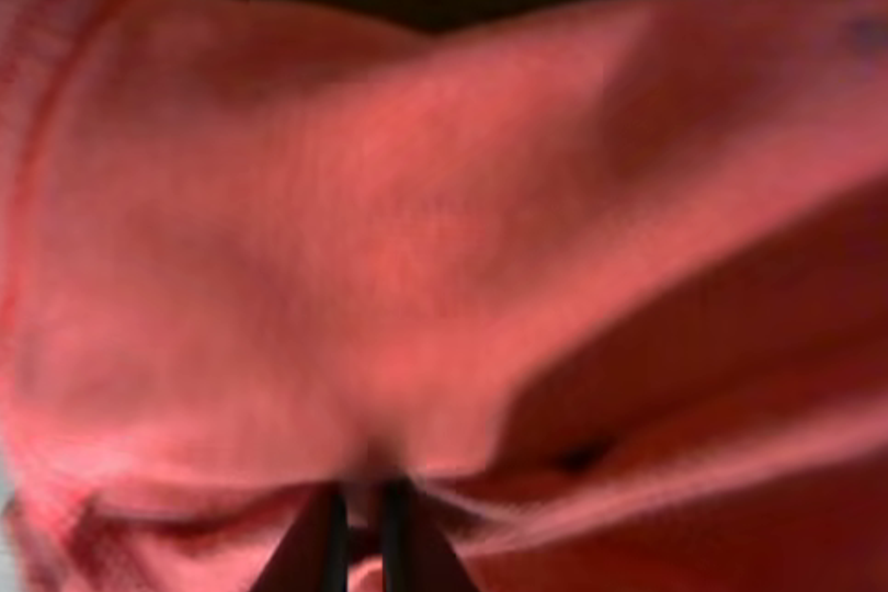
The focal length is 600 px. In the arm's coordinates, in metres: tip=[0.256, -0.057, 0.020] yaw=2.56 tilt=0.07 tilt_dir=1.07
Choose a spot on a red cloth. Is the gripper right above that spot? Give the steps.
Red cloth: at (357, 250)
Spot straight below the gripper: (364, 448)
Gap right in the picture ~ -0.001 m
Gap up in the picture ~ 0.036 m
Picture right, in the arm's axes = (cos(yaw), sin(yaw)) = (cos(2.56), sin(2.56)) = (-0.836, 0.549)
Picture up, in the arm's axes = (-sin(yaw), cos(yaw)) = (-0.549, -0.836)
Move = gap right * picture right + gap up * picture up = -0.001 * (-0.836, 0.549) + 0.036 * (-0.549, -0.836) = (-0.019, -0.031) m
New position = tip + move = (0.256, -0.057) + (-0.019, -0.031) = (0.237, -0.088) m
Distance to move = sqrt((-0.019)**2 + (-0.031)**2) = 0.036 m
Lined up (within 0.02 m)? 0.036 >= 0.02, so no
